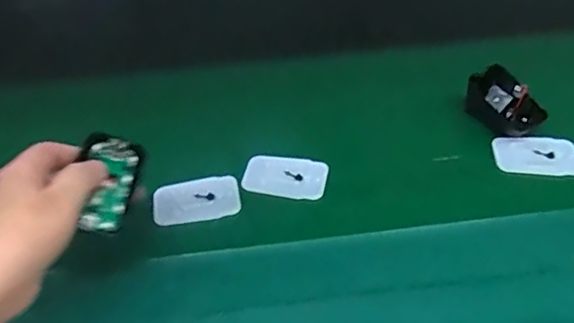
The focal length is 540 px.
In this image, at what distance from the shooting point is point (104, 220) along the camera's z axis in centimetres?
34.4

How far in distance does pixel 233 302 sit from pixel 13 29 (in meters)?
0.68

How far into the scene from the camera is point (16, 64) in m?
0.91

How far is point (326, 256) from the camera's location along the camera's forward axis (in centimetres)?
38.7

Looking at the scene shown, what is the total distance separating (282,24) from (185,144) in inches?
16.04

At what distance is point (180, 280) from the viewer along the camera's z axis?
1.245 ft

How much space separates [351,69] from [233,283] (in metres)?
0.30

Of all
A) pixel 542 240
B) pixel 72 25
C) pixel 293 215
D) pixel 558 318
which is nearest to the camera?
pixel 558 318

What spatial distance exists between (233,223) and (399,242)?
132 millimetres

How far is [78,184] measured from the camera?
324 mm

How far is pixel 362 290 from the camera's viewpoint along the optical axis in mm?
370

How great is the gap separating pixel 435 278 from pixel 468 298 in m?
0.03

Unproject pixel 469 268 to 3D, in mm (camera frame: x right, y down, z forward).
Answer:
(129, 76, 378)

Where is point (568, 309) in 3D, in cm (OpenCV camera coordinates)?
(18.4, 9.7, 35.0)

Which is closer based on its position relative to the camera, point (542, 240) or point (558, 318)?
point (558, 318)

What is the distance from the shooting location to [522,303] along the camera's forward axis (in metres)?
0.36

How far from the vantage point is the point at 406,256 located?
15.15 inches

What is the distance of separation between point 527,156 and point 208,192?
0.28 m

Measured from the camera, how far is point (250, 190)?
44.6cm

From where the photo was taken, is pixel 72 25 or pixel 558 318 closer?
pixel 558 318

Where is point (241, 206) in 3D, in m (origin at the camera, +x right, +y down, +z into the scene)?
(-0.038, 0.037, 0.442)

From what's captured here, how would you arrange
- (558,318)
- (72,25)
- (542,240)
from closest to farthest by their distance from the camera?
(558,318), (542,240), (72,25)
